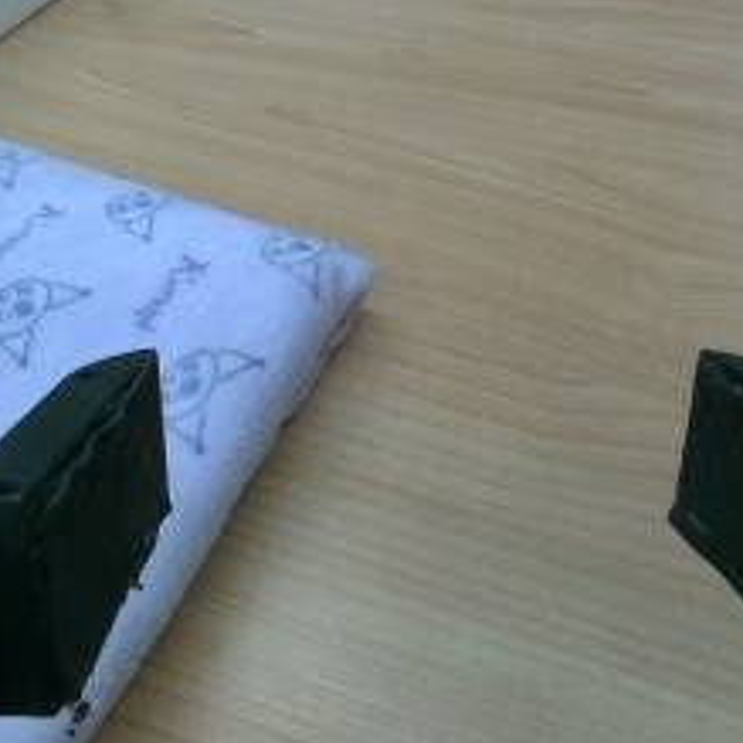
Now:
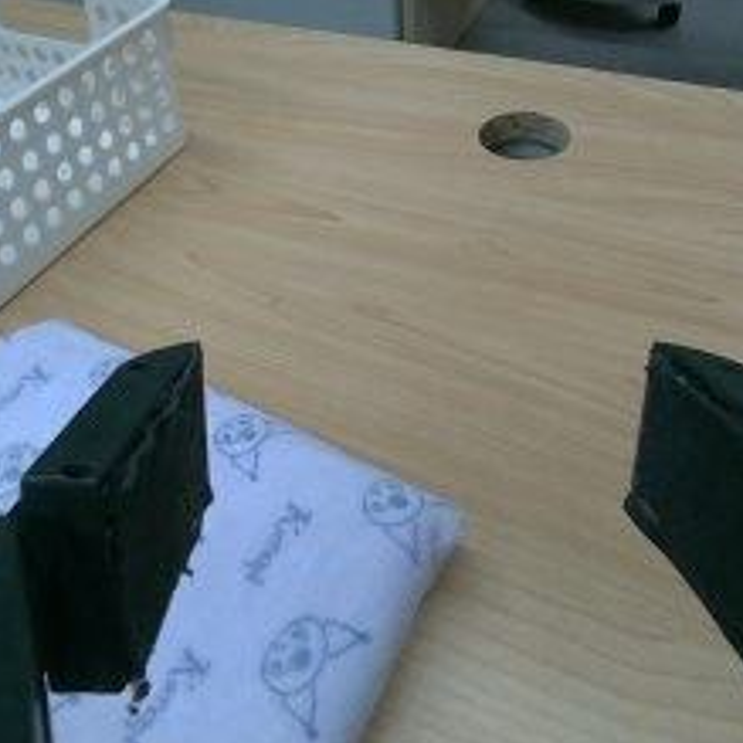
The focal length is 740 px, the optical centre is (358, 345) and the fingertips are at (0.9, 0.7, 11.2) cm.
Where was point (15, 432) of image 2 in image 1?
out of view
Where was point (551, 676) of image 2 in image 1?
[463, 420]
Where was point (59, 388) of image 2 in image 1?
out of view
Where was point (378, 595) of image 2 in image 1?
[274, 324]
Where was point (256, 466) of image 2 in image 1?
[150, 229]
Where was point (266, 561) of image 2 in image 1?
[157, 309]
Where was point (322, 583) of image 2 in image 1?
[216, 319]
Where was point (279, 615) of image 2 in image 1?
[170, 354]
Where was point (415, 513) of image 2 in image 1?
[317, 255]
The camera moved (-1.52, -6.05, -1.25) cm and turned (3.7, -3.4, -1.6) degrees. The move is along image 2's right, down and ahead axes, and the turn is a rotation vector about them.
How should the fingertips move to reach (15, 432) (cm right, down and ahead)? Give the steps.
Same point in image 1: out of view, so can't triangulate
Depth by eye ~ 25.3 cm
Right of the camera = (x - centre x) * depth / focal length = (15 - 358) * 25.3 / 740 = -11.7 cm
Down from the camera = (y - centre y) * depth / focal length = (432 - 345) * 25.3 / 740 = 3.0 cm
From the fingertips = (right, down, depth) - fingertips = (-11.7, 3.0, 25.3) - (0.9, 0.7, 11.2) = (-12.6, 2.3, 14.1) cm
Between the fingers? no
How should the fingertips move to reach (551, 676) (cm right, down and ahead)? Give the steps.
Same point in image 1: (463, 420)
Lens distortion: small
Without the rotation = (463, 420) rotated by (-3.7, 3.4, 1.6) degrees = (507, 473)
Parallax in y = 473 - 676 = -203 px
Pixels from centre = 473 - 345 = 128 px
Depth = (focal length * move down - pixels from centre * move ahead) / parallax = (740 * (-6.05) - 128 * (-1.25)) / (-203) = (-4477 - (-160)) / (-203) = -4317 / (-203) = 21.3 cm
Right of the camera = (x - centre x) * depth / focal length = (551 - 358) * 21.3 / 740 = 5.6 cm
Down from the camera = (y - centre y) * depth / focal length = (676 - 345) * 21.3 / 740 = 9.5 cm
From the fingertips = (right, down, depth) - fingertips = (5.6, 9.5, 21.3) - (0.9, 0.7, 11.2) = (4.7, 8.8, 10.1) cm
Between the fingers? no
